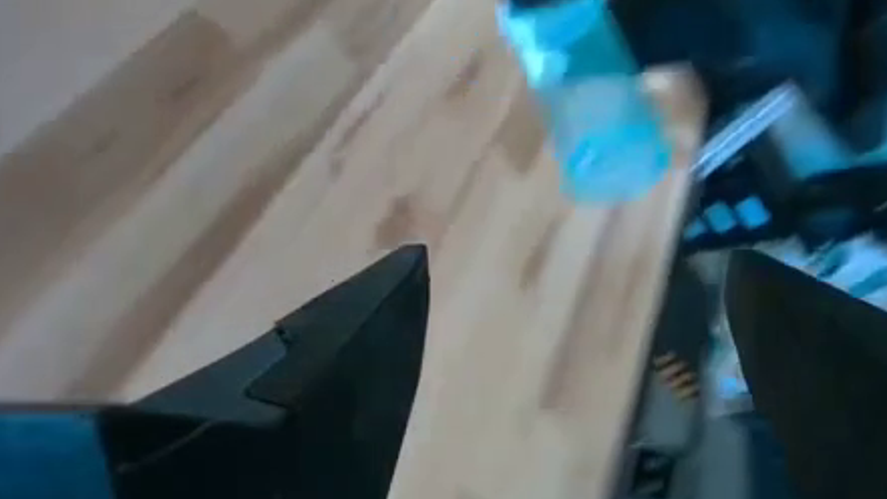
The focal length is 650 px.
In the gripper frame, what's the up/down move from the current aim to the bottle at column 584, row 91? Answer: 10 millimeters up
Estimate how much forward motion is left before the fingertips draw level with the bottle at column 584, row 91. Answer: 95 millimeters
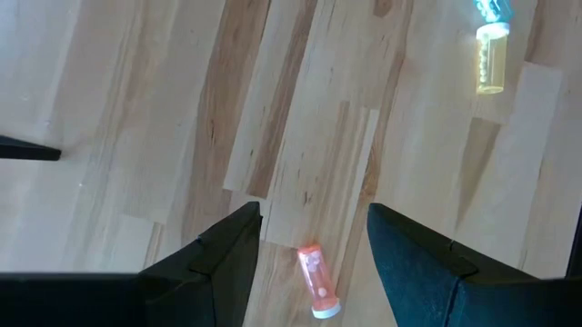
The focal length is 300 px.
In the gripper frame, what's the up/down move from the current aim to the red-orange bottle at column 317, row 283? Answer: 151 millimeters down
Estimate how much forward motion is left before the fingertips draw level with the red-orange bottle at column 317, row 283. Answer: 134 millimeters
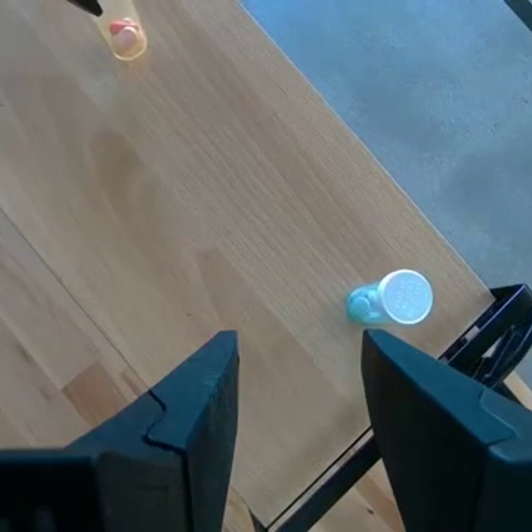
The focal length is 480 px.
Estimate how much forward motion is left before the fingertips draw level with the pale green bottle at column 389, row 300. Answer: 112 millimeters
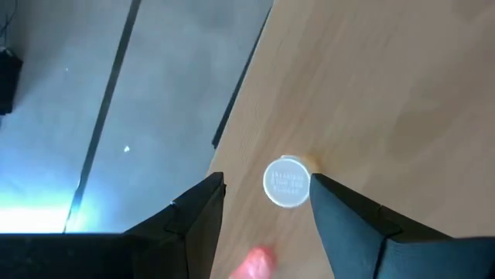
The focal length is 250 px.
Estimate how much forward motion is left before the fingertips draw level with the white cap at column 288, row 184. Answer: 19 millimeters
